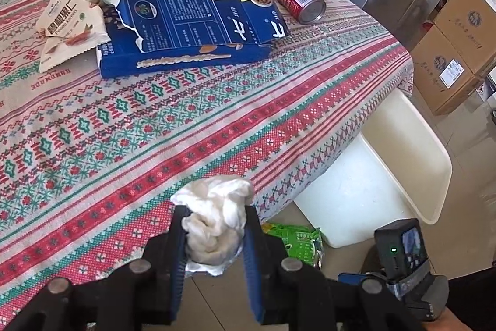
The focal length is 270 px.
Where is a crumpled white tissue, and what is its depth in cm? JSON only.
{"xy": [213, 220], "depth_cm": 11.2}
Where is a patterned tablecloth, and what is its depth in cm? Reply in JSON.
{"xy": [60, 134], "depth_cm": 18.2}
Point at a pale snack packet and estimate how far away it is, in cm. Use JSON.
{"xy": [68, 29], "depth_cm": 21.5}
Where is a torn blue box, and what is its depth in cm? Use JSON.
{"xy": [182, 20], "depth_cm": 23.1}
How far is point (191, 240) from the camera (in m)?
0.106
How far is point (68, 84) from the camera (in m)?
0.209
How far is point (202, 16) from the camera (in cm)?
24.1
